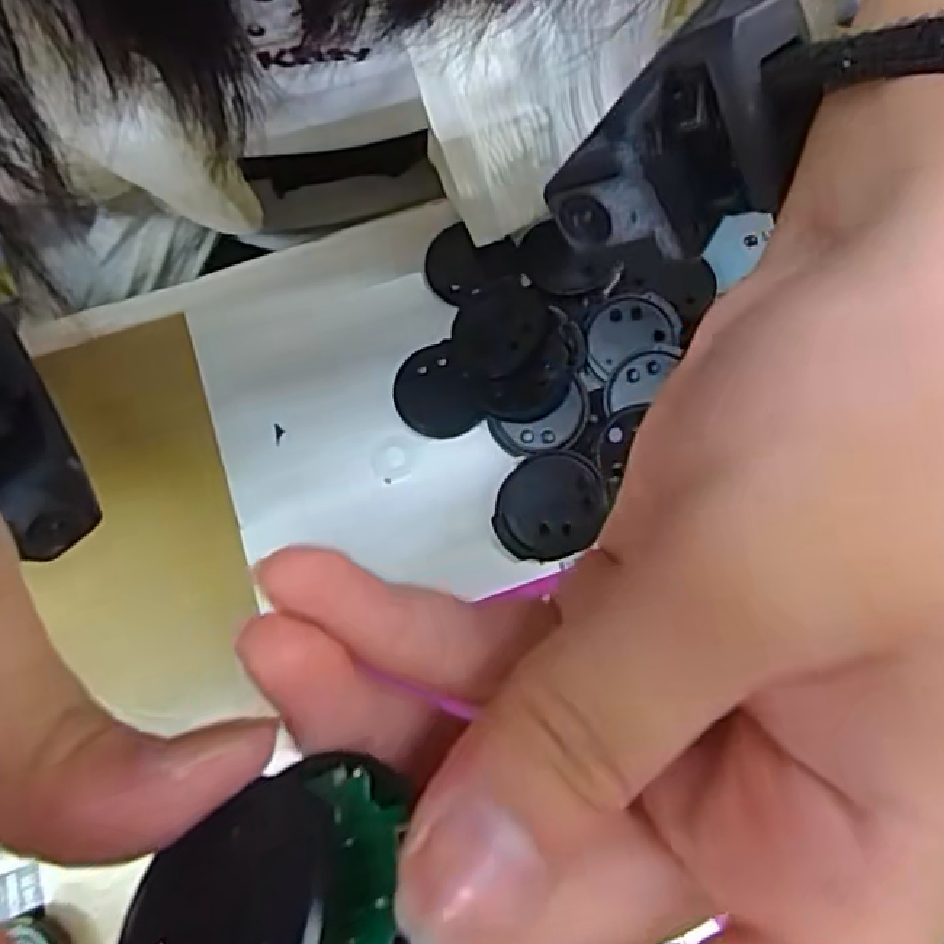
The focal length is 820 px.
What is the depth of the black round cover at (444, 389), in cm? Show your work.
Edges: (416, 351), (457, 437)
True size ≈ 2.9 cm
Apparent size = √((457 - 416)² + (437 - 351)²) = 95 px
Depth = focal length × true size / apparent size = 820 × 2.9 / 95 = 25.0 cm
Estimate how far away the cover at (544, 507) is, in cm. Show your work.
Edges: (494, 507), (609, 507)
True size ≈ 3.4 cm
Apparent size = 609 - 494 = 115 px
Depth = focal length × true size / apparent size = 820 × 3.4 / 115 = 24.2 cm
